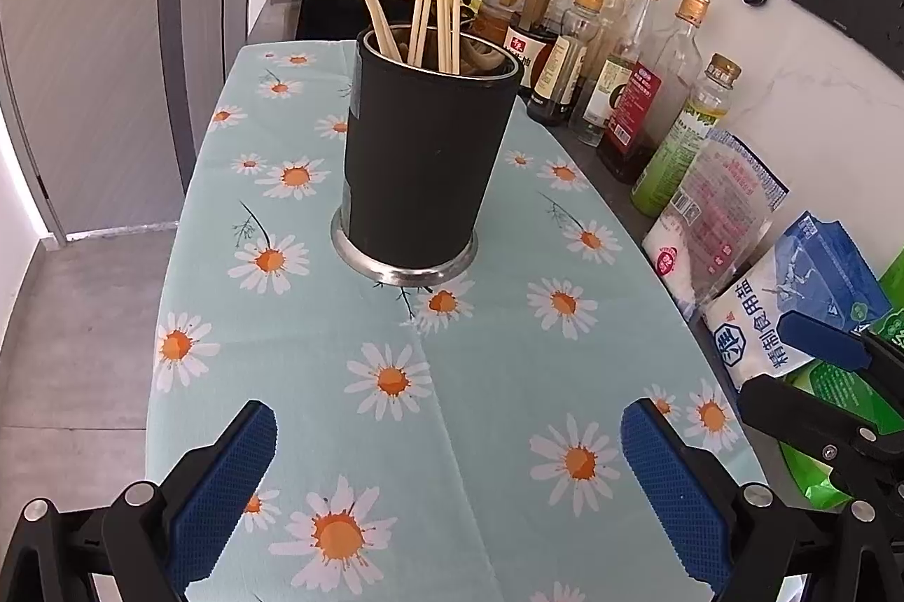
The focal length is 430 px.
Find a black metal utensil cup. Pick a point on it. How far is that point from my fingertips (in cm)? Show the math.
Where the fingertips would meet: pixel (451, 396), depth ≈ 13.1 cm
Black metal utensil cup: pixel (423, 133), depth ≈ 23.7 cm
Forward = object depth - fingertip depth = 23.7 - 13.1 = 10.6 cm
Right of the fingertips ≈ -1.6 cm
Down from the fingertips ≈ -12.1 cm
Straight-line distance = sqrt(forward^2 + right^2 + down^2) = sqrt(10.6^2 + (-1.6)^2 + (-12.1)^2) = 16.2 cm
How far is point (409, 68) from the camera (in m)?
0.21
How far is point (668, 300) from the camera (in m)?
0.37
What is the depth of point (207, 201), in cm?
33.6
